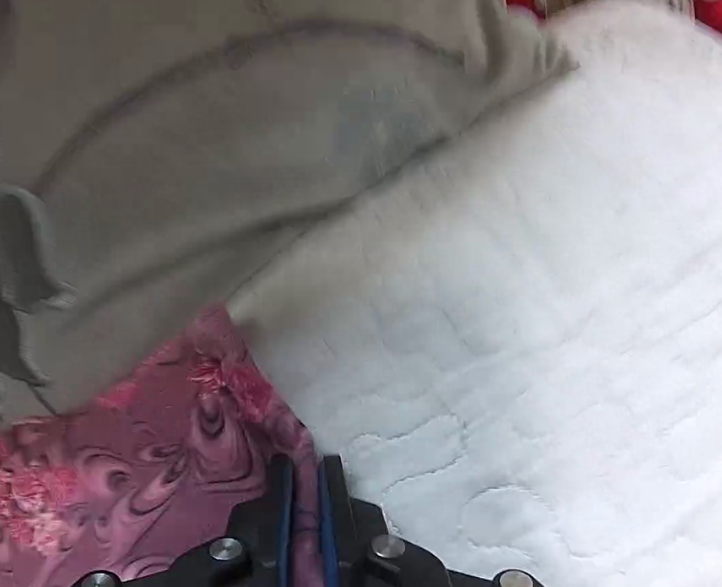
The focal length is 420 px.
depth of the point at [559, 258] (cm): 12.7
the point at [492, 489]/the point at [429, 44] closer to camera: point at [492, 489]
measured distance the point at [548, 459] to the point at [559, 258] (cm): 6.4
camera-to-point at [170, 102] distance (cm): 12.3
